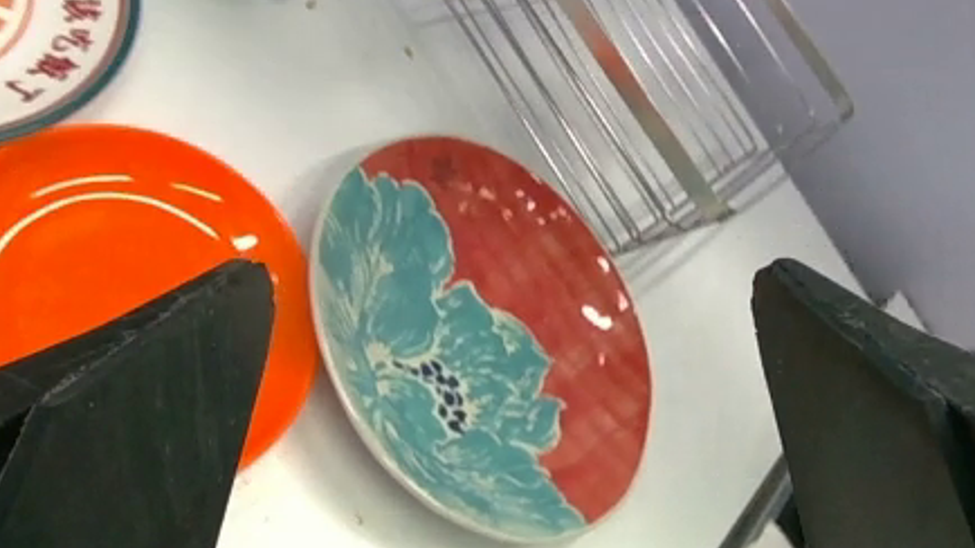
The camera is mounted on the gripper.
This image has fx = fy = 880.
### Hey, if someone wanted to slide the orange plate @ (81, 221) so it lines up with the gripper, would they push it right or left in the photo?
Right.

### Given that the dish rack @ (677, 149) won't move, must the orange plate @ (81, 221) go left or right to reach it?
Right.

